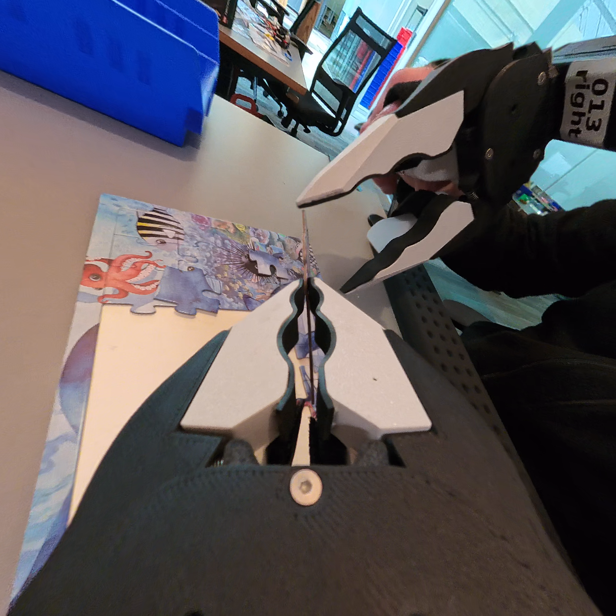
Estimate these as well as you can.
Prompt: Tell me how far into the scene point (525,370) sits, measured from the camera. Answer in inches. A rough figure will do.
Response: 12

Prompt: farther from camera: point (20,357) than point (322,53)? (Y/N)
Response: N

Prompt: how far away is point (517,166) from the camera in this shot
Answer in inches. A rough figure will do.
Response: 6

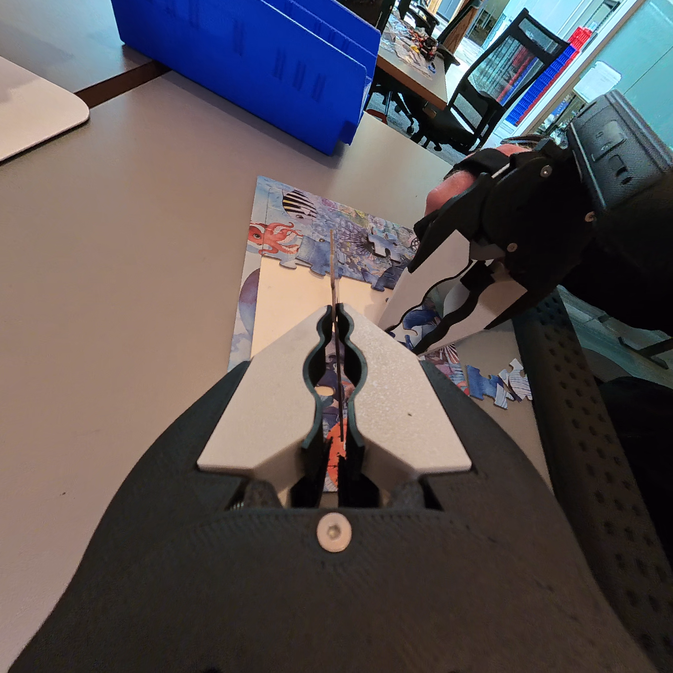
Prompt: Tell me how far into the scene point (138,1) sits, measured from the camera. Answer in inches. A rough figure will do.
Response: 11

Prompt: farther from camera: point (551,133) than point (94,512)? (Y/N)
Response: Y

Prompt: how far away is point (254,47) from the camera in this shot
Answer in inches. A rough figure will do.
Response: 12

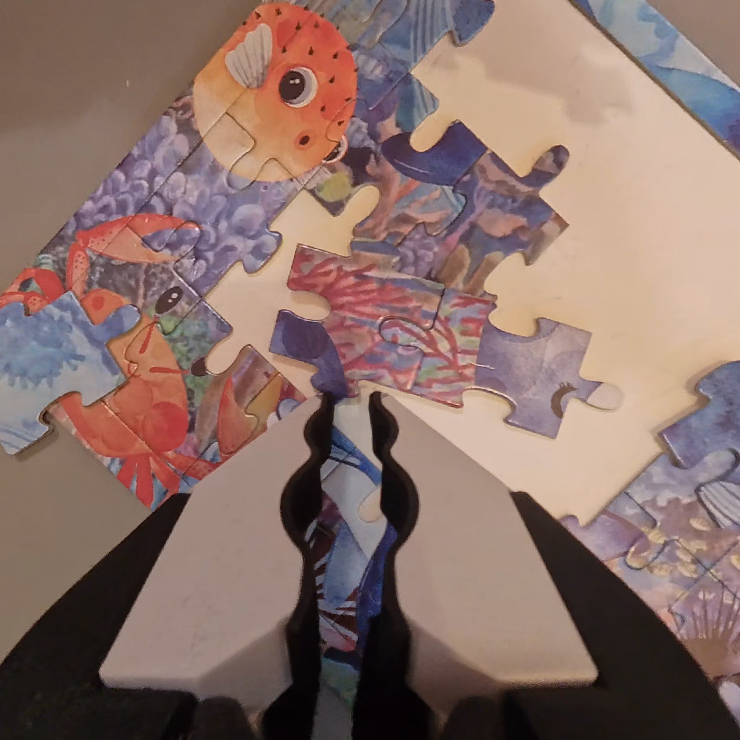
Prompt: Tell me how far into the scene point (93,80) sits, measured from the camera. Answer in inches. A rough figure will do.
Response: 7

Prompt: how far away is point (618,524) from the camera in this shot
Answer in inches. A rough figure will do.
Response: 6

